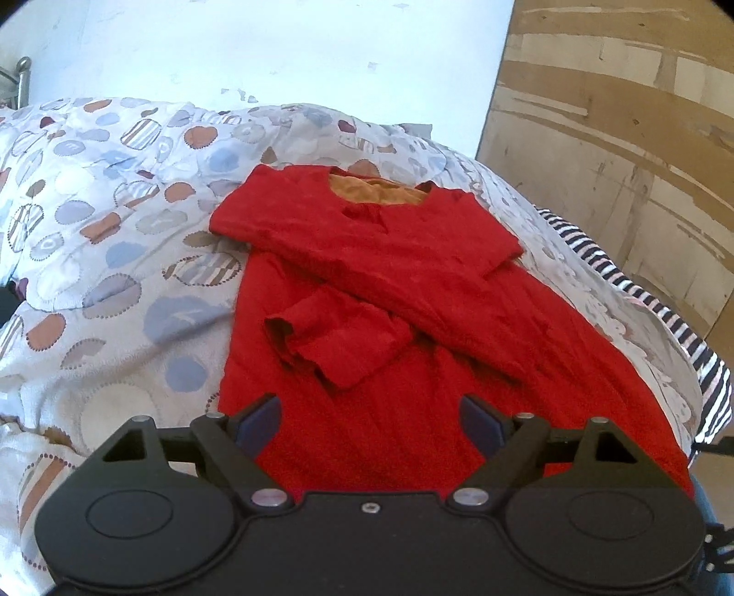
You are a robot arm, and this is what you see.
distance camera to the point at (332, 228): 35 centimetres
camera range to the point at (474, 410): 13 centimetres
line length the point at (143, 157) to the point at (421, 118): 131 centimetres
